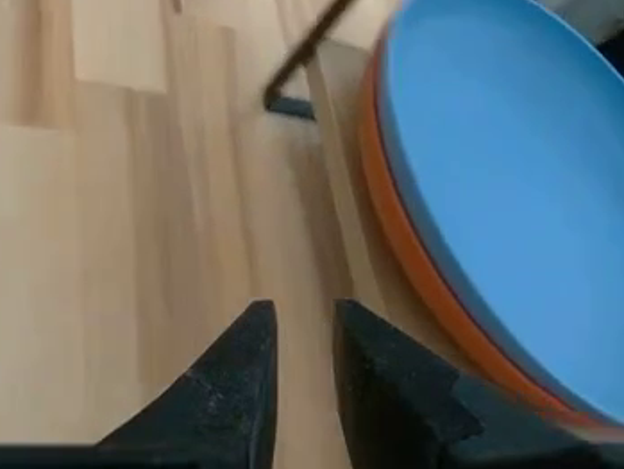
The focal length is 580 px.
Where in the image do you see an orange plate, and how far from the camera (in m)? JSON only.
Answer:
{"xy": [438, 306], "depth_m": 0.189}

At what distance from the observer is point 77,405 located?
186 millimetres

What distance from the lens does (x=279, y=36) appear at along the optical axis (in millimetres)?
312

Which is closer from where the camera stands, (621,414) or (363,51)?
(621,414)

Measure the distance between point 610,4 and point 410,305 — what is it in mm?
2710

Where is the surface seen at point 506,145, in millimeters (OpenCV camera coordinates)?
(87, -40, 270)

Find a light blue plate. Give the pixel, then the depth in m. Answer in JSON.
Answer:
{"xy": [546, 201], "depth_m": 0.271}

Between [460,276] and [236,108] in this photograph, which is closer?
[460,276]

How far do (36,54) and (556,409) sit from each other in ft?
0.762

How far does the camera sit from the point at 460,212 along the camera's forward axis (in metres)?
0.239

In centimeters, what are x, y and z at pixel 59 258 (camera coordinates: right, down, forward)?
(-9.0, 0.9, 20.0)

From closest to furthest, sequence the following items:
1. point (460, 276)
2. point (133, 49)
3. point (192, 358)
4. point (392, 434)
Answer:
point (392, 434) → point (460, 276) → point (192, 358) → point (133, 49)

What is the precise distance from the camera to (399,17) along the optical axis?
21.4 cm

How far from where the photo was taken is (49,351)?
7.35 inches

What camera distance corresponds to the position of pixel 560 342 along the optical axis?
0.763 ft

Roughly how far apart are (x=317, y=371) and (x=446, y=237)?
9.6cm

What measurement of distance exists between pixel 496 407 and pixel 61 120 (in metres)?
0.204

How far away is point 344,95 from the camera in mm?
246

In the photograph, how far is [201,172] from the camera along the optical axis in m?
0.249
